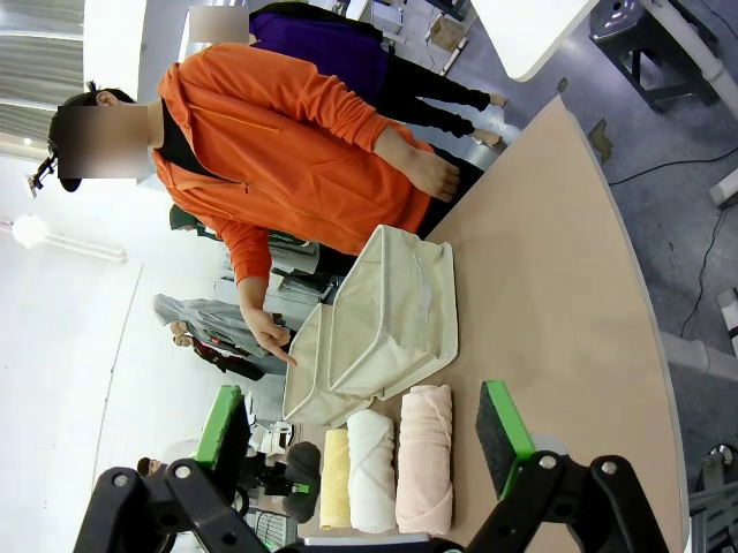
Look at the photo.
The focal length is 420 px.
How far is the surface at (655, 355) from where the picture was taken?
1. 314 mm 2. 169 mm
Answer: 1
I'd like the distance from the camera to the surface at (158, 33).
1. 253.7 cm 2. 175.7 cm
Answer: 1
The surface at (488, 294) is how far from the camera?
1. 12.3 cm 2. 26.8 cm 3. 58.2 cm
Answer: 3
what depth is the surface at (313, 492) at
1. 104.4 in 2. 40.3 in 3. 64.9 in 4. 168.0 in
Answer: 2
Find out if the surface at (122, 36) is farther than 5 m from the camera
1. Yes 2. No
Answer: 2
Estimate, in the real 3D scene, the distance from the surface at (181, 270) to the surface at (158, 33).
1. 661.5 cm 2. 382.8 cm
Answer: 2
